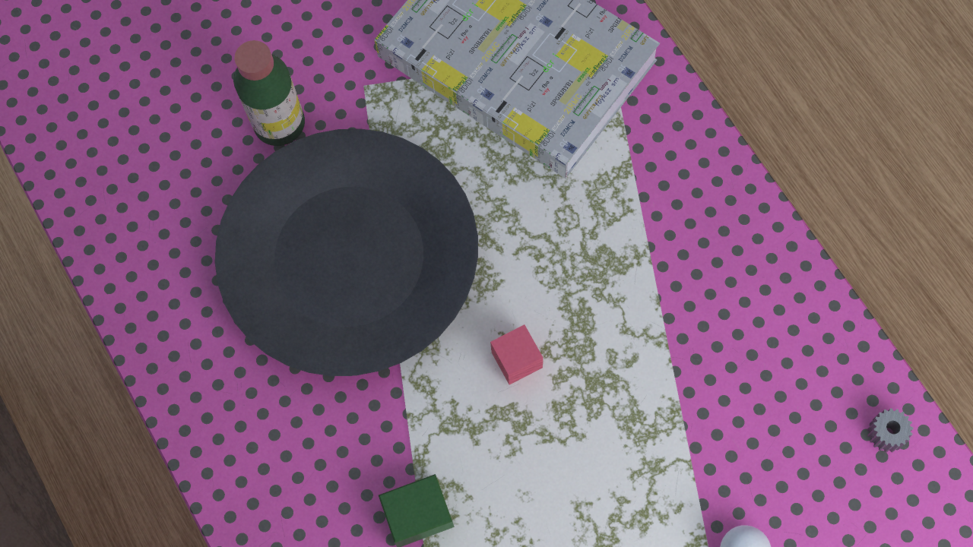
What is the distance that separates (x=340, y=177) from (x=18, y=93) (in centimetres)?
31.3

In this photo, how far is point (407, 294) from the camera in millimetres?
1195

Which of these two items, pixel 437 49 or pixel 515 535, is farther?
pixel 437 49

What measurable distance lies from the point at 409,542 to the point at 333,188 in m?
0.319

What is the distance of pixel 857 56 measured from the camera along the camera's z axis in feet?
6.684

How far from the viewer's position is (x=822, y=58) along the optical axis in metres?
2.039

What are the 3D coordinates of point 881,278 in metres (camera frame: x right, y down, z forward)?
(0.543, 0.007, 1.923)

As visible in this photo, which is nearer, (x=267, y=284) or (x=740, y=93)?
(x=267, y=284)

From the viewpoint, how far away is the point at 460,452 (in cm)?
115.2

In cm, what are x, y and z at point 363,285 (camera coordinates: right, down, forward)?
(-10.5, 1.0, 119.9)

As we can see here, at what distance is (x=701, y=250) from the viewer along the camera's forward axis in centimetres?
120.5

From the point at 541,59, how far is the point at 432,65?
0.318 feet

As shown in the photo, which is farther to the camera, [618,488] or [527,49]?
[527,49]

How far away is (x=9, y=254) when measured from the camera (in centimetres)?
197.9

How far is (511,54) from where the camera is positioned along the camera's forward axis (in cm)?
123.7

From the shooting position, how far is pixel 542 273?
1.201 m

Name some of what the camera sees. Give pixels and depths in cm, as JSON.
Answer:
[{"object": "gear", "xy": [895, 425], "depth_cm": 113.4}, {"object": "book", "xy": [523, 67], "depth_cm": 123.2}]

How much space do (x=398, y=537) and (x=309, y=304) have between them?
8.69 inches
